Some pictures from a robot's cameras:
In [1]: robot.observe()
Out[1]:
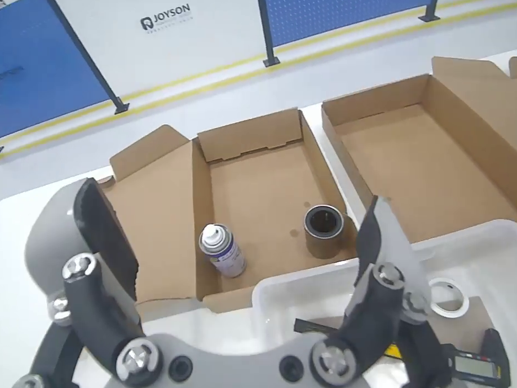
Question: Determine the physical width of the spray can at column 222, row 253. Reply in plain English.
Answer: Close to 1.7 in.

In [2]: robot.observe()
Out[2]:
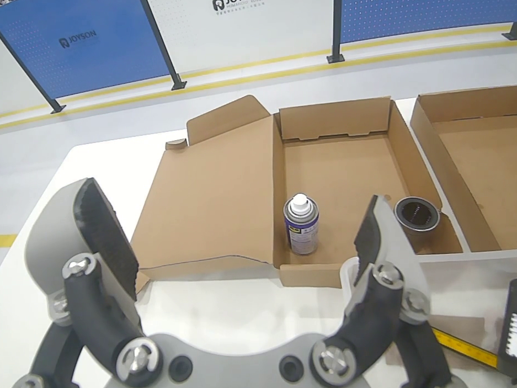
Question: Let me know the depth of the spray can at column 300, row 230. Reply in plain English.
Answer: 13.1 in or so.

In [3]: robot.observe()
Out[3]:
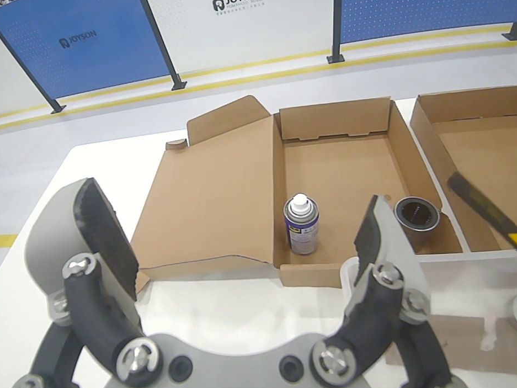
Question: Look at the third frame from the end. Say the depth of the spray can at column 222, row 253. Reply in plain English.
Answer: Close to 13.2 in.

